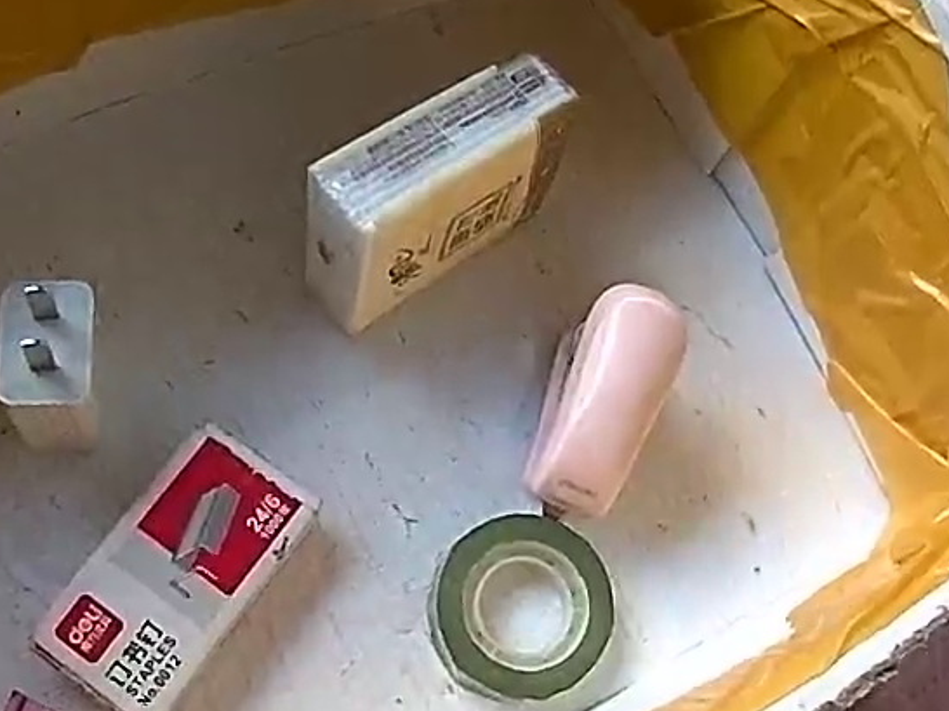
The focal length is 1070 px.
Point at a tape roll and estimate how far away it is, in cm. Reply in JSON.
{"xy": [525, 602], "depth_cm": 27.6}
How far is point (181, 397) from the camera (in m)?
0.283
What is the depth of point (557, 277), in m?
0.305
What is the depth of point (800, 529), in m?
0.292
